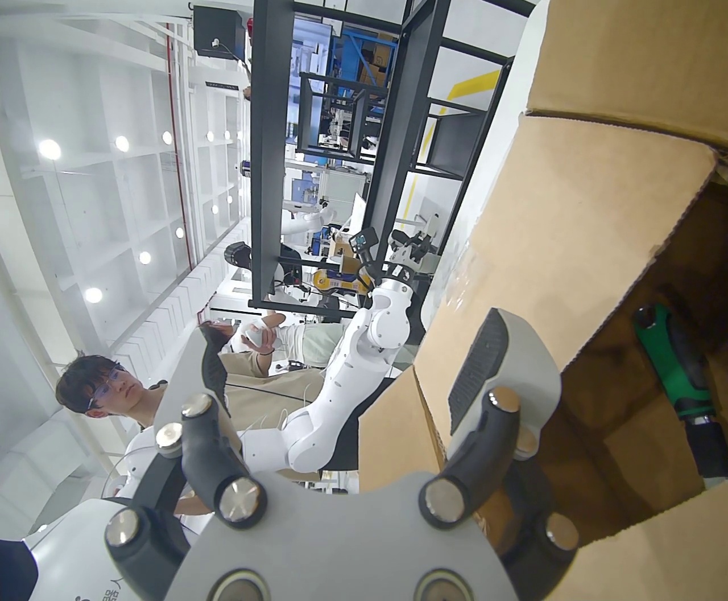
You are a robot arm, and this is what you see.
Please compute the straight-line distance between the point at [220, 462] and the point at [646, 127]. Give it in centimeters. Roughly is fine.
=> 18 cm.
From the viewpoint of this shot, is the point at [169, 486] under 3.4 cm away? Reply YES or NO.
=> NO.
Need the farther of the point at [572, 424] and the point at [220, 462] from the camera.
=> The point at [572, 424].
Depth-wise, the point at [100, 82] or the point at [177, 267]: which comes first?
=> The point at [100, 82].
Give me the range from the camera to the point at [646, 127]. Give it in centimeters. Roughly is fine.
=> 9 cm.
What distance is the point at [120, 53] from the camera at (centimeters)? Roughly is fine.
=> 339 cm.
Quick check: how far is the point at [120, 53] from the point at [169, 486] (centimeters)? Roughly is fine.
=> 581 cm.
